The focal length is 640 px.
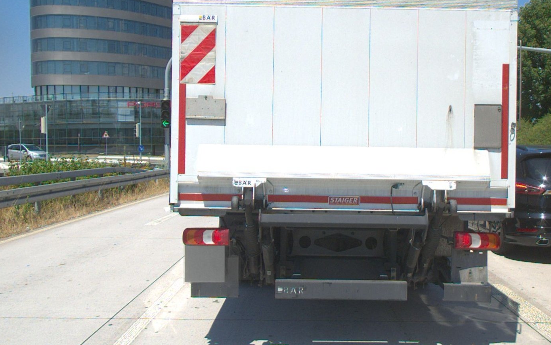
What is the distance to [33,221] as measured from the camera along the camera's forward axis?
12888 mm

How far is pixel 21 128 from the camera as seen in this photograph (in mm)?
39864

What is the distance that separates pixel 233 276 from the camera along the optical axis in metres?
4.84

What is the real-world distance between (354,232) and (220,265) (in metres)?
1.22

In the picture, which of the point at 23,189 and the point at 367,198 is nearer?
the point at 367,198

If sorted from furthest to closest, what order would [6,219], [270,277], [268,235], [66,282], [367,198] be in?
[6,219]
[66,282]
[268,235]
[270,277]
[367,198]

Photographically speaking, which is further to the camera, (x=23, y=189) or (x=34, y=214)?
(x=34, y=214)

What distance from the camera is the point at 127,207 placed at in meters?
16.6

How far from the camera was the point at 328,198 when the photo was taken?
15.2ft

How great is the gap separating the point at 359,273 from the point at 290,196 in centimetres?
99

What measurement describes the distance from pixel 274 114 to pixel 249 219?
91.4 inches

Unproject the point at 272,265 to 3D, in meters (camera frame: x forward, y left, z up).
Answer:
(4.91, 0.02, -0.67)

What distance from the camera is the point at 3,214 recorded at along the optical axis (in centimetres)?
1289

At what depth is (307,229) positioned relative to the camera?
16.7 ft

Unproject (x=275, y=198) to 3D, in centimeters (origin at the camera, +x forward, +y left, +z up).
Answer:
(462, 0, -18)

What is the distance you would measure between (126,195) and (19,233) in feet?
23.4

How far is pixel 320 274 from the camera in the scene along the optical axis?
5229 millimetres

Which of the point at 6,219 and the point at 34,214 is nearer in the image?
the point at 6,219

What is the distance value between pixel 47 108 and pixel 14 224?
39.5 metres

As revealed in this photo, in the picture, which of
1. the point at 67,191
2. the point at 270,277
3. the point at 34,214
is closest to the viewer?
the point at 270,277

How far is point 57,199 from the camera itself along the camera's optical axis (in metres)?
16.0

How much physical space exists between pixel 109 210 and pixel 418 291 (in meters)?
10.6

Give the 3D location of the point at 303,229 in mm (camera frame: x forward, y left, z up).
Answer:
(5035, -222, -427)
